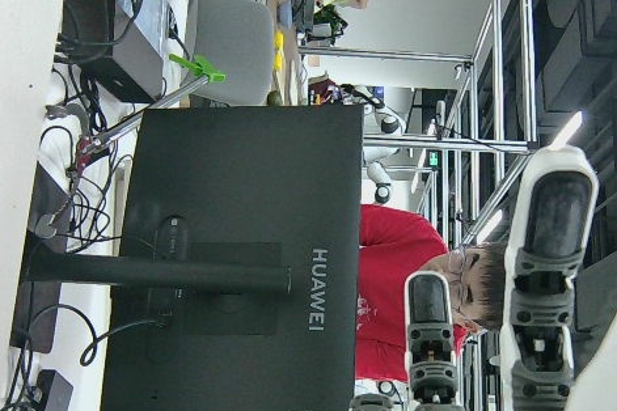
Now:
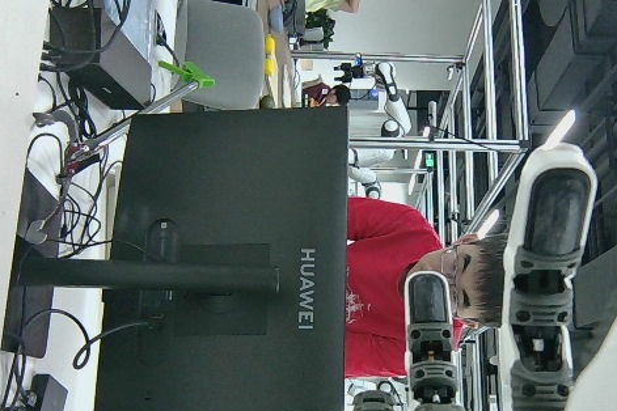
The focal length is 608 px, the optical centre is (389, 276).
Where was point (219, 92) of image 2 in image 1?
[228, 87]
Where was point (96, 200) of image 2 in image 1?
[105, 194]
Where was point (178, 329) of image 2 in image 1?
[187, 327]
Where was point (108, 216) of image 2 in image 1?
[116, 211]
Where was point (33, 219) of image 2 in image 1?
[43, 213]
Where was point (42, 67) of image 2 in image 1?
[55, 59]
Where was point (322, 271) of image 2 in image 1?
[334, 272]
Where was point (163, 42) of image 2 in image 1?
[174, 35]
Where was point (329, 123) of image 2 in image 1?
[343, 122]
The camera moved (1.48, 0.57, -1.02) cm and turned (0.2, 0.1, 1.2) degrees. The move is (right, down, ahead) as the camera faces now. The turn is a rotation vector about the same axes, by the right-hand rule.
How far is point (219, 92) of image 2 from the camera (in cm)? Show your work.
Same point in image 1: (228, 87)
Lens distortion: small
Corrected for the turn = (228, 87) rotated by (-0.2, -0.1, -1.2) degrees = (223, 93)
Disparity in x = 223 - 219 = 4 px, too small to triangulate
Depth by eye ≈ 195.3 cm
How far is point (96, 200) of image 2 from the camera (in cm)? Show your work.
Same point in image 1: (105, 194)
Lens distortion: small
Corrected for the turn = (105, 194) rotated by (-0.2, -0.1, -1.2) degrees = (102, 202)
Disparity in x = 102 - 96 = 6 px, too small to triangulate
Depth by eye ≈ 98.2 cm
